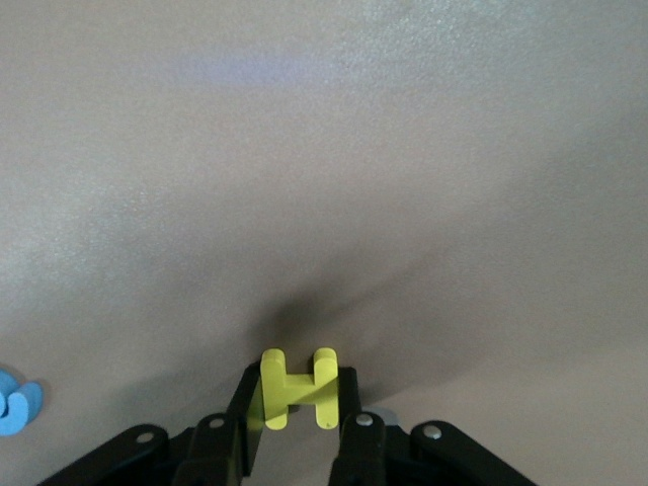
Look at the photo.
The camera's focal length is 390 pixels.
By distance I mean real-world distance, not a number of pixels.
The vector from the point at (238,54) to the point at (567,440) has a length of 195 millimeters.
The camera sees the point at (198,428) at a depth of 114 millimeters.
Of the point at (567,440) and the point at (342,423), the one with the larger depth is the point at (567,440).
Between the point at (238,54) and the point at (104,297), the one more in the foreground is the point at (238,54).
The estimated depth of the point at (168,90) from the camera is 127 millimeters.
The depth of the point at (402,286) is 144 millimeters.
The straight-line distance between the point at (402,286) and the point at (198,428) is 82 millimeters.
